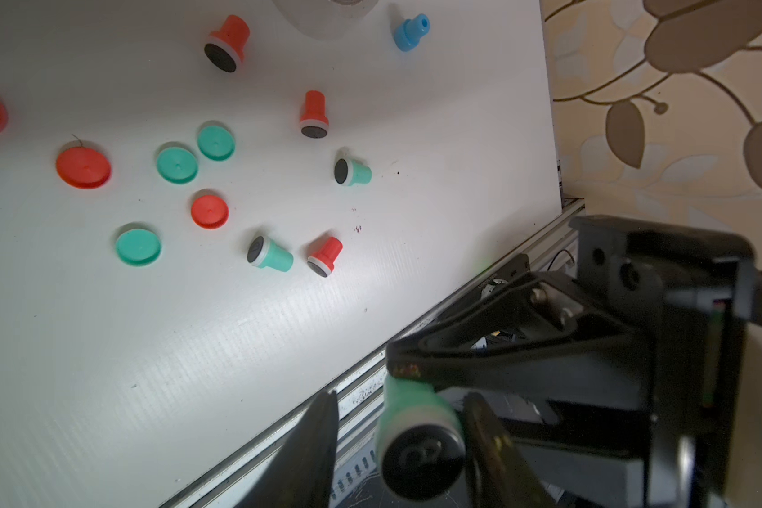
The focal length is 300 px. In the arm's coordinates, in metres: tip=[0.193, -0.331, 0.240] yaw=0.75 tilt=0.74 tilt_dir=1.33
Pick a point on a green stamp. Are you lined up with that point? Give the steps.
Green stamp: at (413, 416)
Spot straight below the gripper: (400, 407)
Offset right in the image ≈ -0.004 m
Offset up in the image ≈ 0.005 m (measured parallel to the ground, though from here the point appears below the landing spot)
Image right, in the arm's axes = (cos(yaw), sin(yaw)) = (cos(0.75), sin(0.75)) = (0.732, 0.682)
Image up, in the arm's axes = (-sin(yaw), cos(yaw)) = (-0.682, 0.732)
Move = offset right × image right + offset up × image up = -0.004 × (0.732, 0.682) + 0.005 × (-0.682, 0.732) = (-0.006, 0.001) m
Target = tip + move = (0.193, -0.331) + (-0.006, 0.001) = (0.187, -0.330) m
Distance to move = √((-0.006)² + 0.001²) = 0.006 m
Lined up (within 0.02 m)? 0.006 < 0.02, so yes
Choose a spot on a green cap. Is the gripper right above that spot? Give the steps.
Green cap: at (177, 164)
Spot straight below the gripper: (400, 407)
Offset right in the image ≈ -0.049 m
Offset up in the image ≈ 0.092 m
Image right, in the arm's axes = (cos(yaw), sin(yaw)) = (cos(0.75), sin(0.75)) = (0.732, 0.682)
Image up, in the arm's axes = (-sin(yaw), cos(yaw)) = (-0.682, 0.732)
Move = offset right × image right + offset up × image up = -0.049 × (0.732, 0.682) + 0.092 × (-0.682, 0.732) = (-0.099, 0.034) m
Target = tip + move = (0.193, -0.331) + (-0.099, 0.034) = (0.094, -0.297) m
Distance to move = √((-0.099)² + 0.034²) = 0.105 m
Lined up (within 0.02 m)? 0.105 ≥ 0.02, so no
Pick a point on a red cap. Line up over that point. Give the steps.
Red cap: at (210, 210)
Spot straight below the gripper: (400, 407)
Offset right in the image ≈ -0.029 m
Offset up in the image ≈ 0.058 m
Image right, in the arm's axes = (cos(yaw), sin(yaw)) = (cos(0.75), sin(0.75)) = (0.732, 0.682)
Image up, in the arm's axes = (-sin(yaw), cos(yaw)) = (-0.682, 0.732)
Move = offset right × image right + offset up × image up = -0.029 × (0.732, 0.682) + 0.058 × (-0.682, 0.732) = (-0.061, 0.023) m
Target = tip + move = (0.193, -0.331) + (-0.061, 0.023) = (0.132, -0.308) m
Distance to move = √((-0.061)² + 0.023²) = 0.065 m
Lined up before the move (within 0.02 m)? 0.065 ≥ 0.02, so no
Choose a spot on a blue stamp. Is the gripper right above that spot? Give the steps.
Blue stamp: at (410, 30)
Spot straight below the gripper: (400, 407)
Offset right in the image ≈ 0.156 m
Offset up in the image ≈ 0.232 m
Image right, in the arm's axes = (cos(yaw), sin(yaw)) = (cos(0.75), sin(0.75)) = (0.732, 0.682)
Image up, in the arm's axes = (-sin(yaw), cos(yaw)) = (-0.682, 0.732)
Move = offset right × image right + offset up × image up = 0.156 × (0.732, 0.682) + 0.232 × (-0.682, 0.732) = (-0.044, 0.276) m
Target = tip + move = (0.193, -0.331) + (-0.044, 0.276) = (0.149, -0.055) m
Distance to move = √((-0.044)² + 0.276²) = 0.279 m
Lined up (within 0.02 m)? 0.279 ≥ 0.02, so no
